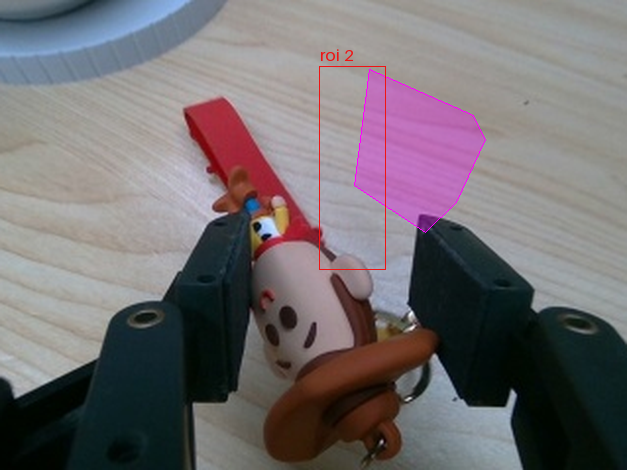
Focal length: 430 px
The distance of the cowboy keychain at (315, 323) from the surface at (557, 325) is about 4.4 centimetres.
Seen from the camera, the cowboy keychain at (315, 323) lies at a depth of 9.0 centimetres.
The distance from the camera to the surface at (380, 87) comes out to 18.9 centimetres.
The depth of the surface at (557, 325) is 6.9 centimetres.
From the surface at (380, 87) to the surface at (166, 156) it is 9.7 centimetres.
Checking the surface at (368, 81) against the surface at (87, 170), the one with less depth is the surface at (87, 170).
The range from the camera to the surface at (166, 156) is 16.7 centimetres.
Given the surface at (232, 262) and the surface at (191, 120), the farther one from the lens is the surface at (191, 120).
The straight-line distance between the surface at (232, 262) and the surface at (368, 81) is 13.7 centimetres.
